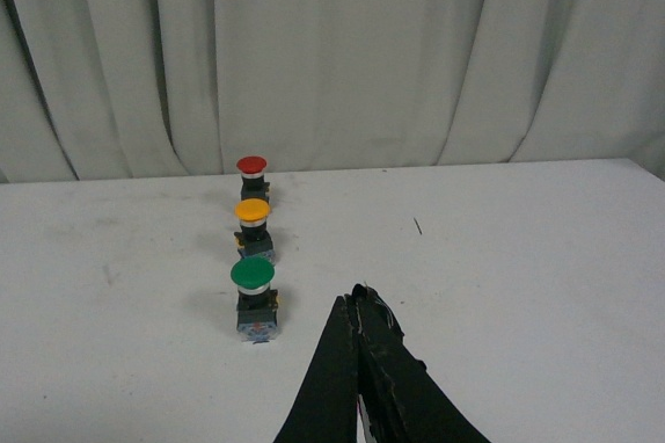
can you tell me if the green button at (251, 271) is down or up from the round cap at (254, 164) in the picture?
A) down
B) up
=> A
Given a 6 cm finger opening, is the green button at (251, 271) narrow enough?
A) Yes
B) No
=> A
